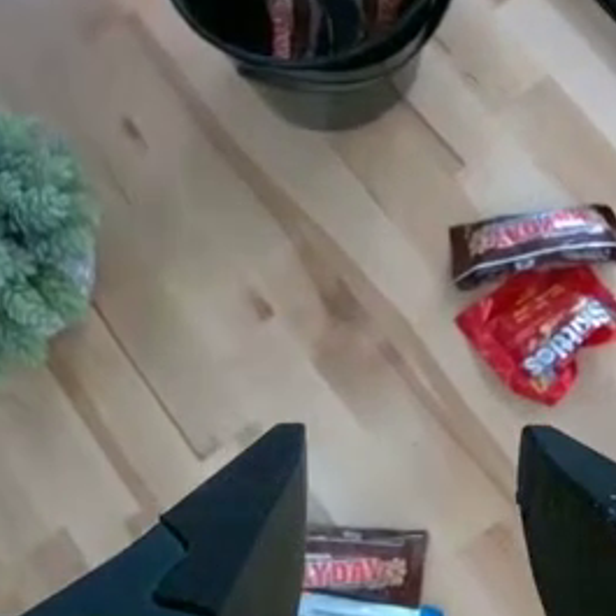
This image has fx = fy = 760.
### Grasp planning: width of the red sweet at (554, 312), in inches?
3.1 in

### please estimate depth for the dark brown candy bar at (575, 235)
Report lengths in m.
0.414 m

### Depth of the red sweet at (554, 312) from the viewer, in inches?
16.6 in

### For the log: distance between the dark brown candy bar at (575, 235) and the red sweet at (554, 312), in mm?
44 mm

